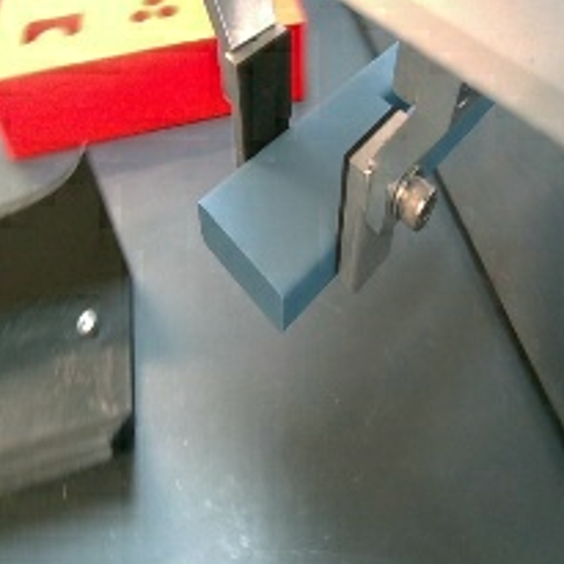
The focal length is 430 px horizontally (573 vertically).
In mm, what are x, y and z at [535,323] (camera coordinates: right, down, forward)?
(132, 16, 220)

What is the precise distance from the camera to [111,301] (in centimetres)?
25.1

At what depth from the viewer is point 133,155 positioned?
0.325 meters

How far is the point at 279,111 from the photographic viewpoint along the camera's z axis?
0.505 ft

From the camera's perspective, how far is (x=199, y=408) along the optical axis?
22.4 centimetres

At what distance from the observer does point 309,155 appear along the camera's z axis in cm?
15.3

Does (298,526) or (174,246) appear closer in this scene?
(298,526)

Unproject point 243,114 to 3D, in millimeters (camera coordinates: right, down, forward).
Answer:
(-13, -42, 145)

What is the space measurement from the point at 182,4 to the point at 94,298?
187 millimetres

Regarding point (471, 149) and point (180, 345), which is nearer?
point (180, 345)

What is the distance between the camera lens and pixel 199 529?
19.4cm

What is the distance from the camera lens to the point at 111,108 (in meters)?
0.321

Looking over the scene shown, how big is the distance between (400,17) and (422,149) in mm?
39

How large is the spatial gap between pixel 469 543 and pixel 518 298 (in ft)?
0.335

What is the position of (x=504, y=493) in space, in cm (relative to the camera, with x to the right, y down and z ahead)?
(10.4, 7.4, 19.5)

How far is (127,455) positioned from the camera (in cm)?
21.3

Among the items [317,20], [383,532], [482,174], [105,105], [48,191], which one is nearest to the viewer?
[383,532]

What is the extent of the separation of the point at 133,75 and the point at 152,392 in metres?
0.179

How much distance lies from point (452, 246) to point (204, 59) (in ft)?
0.653

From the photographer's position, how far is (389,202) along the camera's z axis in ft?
0.374

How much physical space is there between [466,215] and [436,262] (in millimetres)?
30

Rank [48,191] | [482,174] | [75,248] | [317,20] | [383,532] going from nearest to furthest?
1. [383,532]
2. [48,191]
3. [75,248]
4. [482,174]
5. [317,20]
